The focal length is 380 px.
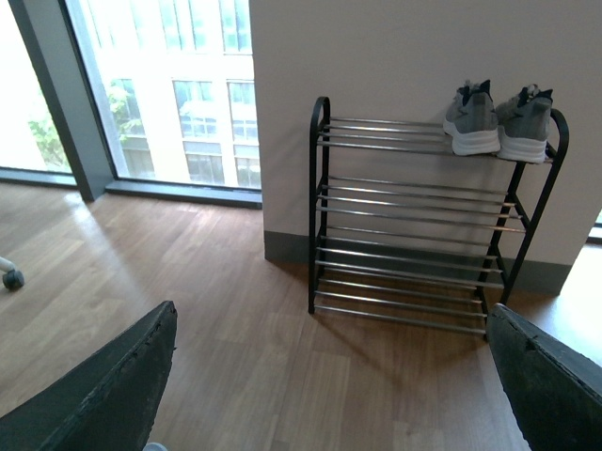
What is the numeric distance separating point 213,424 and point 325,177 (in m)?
0.613

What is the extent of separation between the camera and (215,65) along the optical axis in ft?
4.539

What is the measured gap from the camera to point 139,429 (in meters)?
0.082

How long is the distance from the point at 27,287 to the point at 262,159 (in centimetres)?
79.5

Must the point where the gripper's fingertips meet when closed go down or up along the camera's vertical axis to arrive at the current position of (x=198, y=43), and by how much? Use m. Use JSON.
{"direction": "up", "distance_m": 0.701}

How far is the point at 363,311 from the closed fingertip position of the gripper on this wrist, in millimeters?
945

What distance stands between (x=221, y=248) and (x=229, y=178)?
1.482 feet

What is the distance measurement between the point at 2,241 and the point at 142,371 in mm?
1596

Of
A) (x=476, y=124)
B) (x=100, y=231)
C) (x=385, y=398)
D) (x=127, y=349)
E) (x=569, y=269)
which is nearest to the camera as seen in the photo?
(x=127, y=349)

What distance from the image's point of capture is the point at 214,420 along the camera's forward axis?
2.500 ft

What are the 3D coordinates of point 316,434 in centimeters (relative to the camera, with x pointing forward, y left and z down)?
(73.6, -3.1, 40.6)

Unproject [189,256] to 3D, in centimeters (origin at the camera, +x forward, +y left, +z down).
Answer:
(122.5, 36.4, 8.6)

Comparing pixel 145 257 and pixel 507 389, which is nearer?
pixel 507 389

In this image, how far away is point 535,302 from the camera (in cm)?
103.8

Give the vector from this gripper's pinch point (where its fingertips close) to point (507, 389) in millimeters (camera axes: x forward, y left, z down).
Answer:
(-11, -42, 16)

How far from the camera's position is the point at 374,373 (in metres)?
0.852

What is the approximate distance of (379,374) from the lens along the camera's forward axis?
850mm

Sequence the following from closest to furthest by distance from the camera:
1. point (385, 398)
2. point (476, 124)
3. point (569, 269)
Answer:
point (476, 124) → point (385, 398) → point (569, 269)

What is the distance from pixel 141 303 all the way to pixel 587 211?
3.897 feet

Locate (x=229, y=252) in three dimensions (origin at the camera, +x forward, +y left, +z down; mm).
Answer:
(1247, 236, 75)

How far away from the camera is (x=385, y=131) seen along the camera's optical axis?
88.5cm

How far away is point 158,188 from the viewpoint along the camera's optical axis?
1.616m

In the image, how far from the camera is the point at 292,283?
1.111 metres

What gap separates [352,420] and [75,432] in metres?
0.797

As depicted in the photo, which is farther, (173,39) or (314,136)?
(173,39)

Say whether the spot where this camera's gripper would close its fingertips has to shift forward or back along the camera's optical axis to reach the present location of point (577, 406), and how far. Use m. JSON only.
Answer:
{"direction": "back", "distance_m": 0.030}

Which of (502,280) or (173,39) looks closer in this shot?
(502,280)
